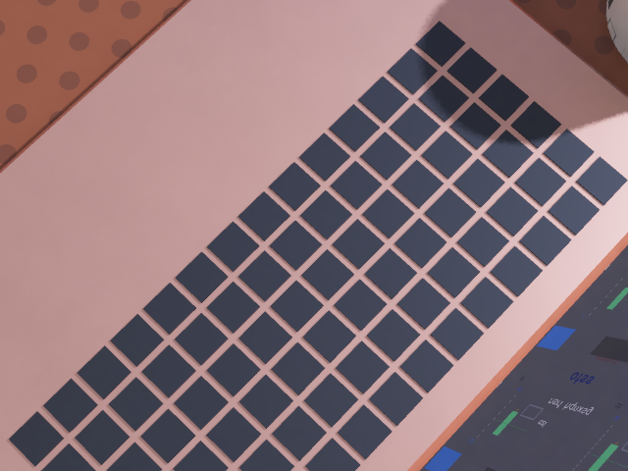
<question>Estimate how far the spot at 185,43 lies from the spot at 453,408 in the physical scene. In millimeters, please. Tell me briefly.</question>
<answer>Roughly 202 mm in a straight line.</answer>
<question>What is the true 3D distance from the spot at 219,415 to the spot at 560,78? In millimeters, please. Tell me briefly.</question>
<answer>About 214 mm apart.</answer>
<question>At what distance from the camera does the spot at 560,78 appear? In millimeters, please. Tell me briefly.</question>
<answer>Estimated at 561 mm.</answer>
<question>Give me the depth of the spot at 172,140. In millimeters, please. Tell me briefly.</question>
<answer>Depth: 551 mm.</answer>
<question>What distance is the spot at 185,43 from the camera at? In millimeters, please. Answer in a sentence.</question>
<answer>The spot at 185,43 sits about 565 mm away.</answer>
